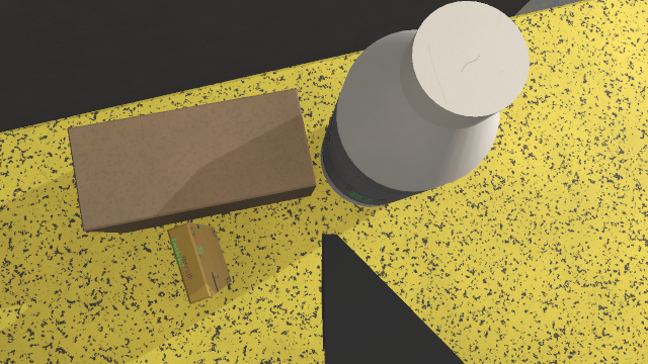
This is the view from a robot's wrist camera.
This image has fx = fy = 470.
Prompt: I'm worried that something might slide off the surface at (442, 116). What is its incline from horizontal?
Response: 90°

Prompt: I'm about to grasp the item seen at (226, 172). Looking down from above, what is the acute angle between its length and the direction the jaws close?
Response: 11°

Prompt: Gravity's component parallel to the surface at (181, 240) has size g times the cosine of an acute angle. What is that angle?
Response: 90°

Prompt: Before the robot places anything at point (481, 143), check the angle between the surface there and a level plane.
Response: 63°

